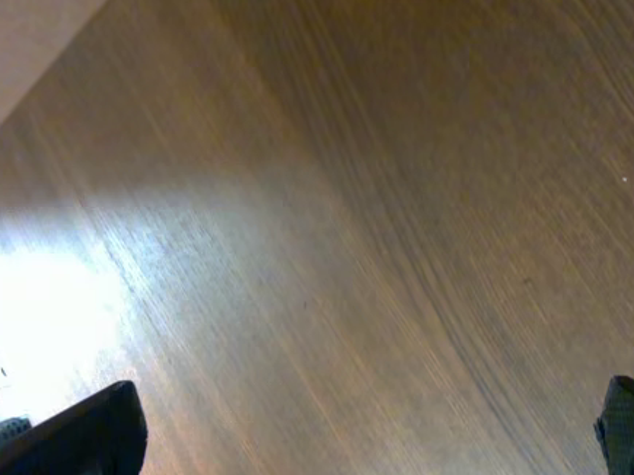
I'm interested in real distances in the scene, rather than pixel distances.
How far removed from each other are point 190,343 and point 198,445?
84 millimetres

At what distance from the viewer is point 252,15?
1.162ft

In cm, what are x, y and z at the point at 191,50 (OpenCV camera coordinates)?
(-9.6, -14.5, 38.1)

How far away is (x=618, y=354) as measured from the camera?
25.5 cm

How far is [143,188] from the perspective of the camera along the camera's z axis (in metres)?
0.410

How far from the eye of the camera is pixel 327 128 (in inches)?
13.06

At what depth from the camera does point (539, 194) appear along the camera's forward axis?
0.888 ft

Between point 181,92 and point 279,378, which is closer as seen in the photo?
point 279,378

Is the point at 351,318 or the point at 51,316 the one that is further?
the point at 51,316

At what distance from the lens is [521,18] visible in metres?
0.271

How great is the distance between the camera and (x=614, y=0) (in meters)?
0.248

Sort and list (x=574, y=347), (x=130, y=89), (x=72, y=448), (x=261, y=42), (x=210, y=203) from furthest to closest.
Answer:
1. (x=130, y=89)
2. (x=210, y=203)
3. (x=261, y=42)
4. (x=574, y=347)
5. (x=72, y=448)

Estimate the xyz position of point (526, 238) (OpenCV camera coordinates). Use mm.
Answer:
(128, 0, 275)

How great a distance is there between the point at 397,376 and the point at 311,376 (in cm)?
6.6

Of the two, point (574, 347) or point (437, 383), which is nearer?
point (574, 347)

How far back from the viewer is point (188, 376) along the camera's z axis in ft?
1.308

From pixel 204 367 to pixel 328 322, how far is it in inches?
4.68

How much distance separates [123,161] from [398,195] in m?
0.243

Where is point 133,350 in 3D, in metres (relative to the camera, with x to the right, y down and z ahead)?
(-0.154, 0.096, 0.424)

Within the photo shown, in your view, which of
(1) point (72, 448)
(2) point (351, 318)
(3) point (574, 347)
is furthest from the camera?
(2) point (351, 318)

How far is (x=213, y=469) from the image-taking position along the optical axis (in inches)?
15.47

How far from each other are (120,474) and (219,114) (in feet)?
1.031

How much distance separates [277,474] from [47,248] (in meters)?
0.292
